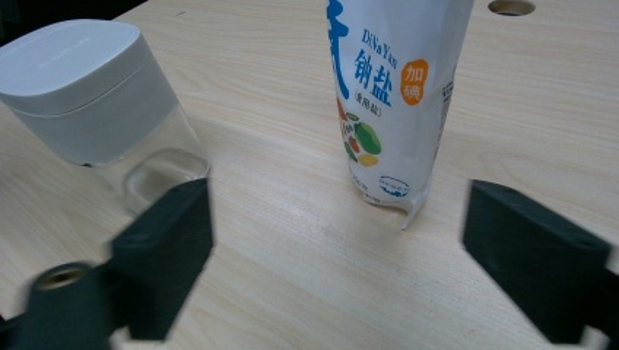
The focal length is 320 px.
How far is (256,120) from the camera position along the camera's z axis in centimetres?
29.5

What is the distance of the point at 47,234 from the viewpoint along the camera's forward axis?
9.38 inches

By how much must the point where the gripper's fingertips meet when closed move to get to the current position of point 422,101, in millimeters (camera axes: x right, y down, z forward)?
(37, -36, 14)

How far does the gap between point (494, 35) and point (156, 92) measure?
0.344 m

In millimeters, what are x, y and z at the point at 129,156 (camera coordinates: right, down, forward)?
(-109, -11, 191)

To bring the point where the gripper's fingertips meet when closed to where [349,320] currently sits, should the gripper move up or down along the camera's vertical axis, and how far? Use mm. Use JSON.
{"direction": "down", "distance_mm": 73}

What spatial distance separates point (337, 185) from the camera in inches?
9.22

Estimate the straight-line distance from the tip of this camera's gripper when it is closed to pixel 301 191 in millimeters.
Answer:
123

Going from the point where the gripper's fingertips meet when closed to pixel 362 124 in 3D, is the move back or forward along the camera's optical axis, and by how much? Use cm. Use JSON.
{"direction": "forward", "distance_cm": 4.7}

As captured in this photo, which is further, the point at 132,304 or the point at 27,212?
the point at 27,212

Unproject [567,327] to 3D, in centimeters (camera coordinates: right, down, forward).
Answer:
(5.3, 3.2, 6.5)

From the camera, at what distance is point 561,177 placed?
21.6 centimetres

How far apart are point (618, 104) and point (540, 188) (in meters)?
0.121

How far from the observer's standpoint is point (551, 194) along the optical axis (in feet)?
0.683

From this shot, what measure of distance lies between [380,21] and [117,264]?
0.121 metres

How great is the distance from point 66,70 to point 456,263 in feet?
0.766

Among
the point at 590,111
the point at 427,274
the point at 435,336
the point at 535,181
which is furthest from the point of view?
the point at 590,111

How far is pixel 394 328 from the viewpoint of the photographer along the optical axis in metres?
0.168

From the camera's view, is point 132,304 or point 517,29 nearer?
point 132,304

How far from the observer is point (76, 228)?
0.239 metres

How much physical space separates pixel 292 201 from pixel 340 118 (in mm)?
76

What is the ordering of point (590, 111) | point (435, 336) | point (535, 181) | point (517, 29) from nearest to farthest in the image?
point (435, 336) < point (535, 181) < point (590, 111) < point (517, 29)

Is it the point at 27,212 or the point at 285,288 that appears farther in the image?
the point at 27,212

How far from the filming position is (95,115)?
162mm

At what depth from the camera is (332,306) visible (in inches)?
7.06

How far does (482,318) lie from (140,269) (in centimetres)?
17.3

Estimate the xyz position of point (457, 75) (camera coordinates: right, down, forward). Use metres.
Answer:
(0.143, -0.096, 0.303)
